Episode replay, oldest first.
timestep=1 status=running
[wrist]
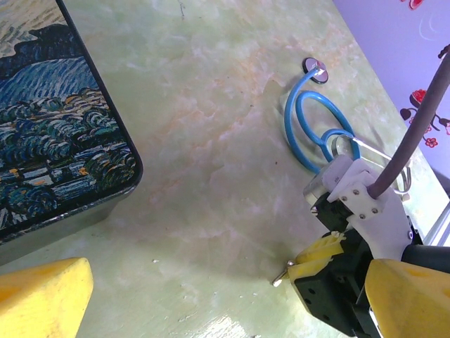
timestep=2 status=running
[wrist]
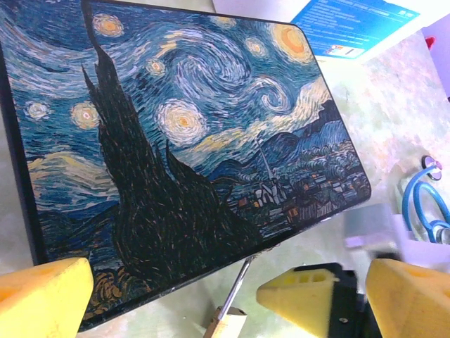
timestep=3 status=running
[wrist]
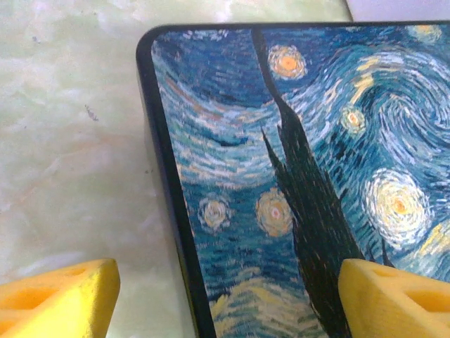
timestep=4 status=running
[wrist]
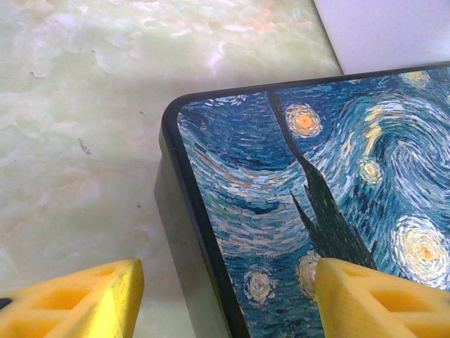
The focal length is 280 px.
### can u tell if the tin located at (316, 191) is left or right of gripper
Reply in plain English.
My answer: right.

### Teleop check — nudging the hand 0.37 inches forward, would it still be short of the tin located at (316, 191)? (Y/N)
Y

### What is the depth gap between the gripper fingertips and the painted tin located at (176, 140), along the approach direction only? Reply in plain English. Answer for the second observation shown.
That'd be 3.3 inches.

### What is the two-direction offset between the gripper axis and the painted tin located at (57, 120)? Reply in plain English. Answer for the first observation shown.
Jog 3.1 inches to the left and 1.2 inches up.

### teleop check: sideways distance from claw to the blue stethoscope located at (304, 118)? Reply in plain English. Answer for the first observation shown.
3.6 inches to the right.

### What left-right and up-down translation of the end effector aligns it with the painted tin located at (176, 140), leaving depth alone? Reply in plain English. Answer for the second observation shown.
Move 1.3 inches to the left and 0.2 inches up.

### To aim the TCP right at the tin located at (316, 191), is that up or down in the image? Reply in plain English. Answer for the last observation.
Up, toward the tin located at (316, 191).

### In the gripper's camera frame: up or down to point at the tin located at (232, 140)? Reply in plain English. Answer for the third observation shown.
Shift up, then it points at the tin located at (232, 140).

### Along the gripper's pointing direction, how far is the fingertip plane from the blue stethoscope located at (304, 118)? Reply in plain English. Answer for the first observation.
Approximately 10.1 inches.

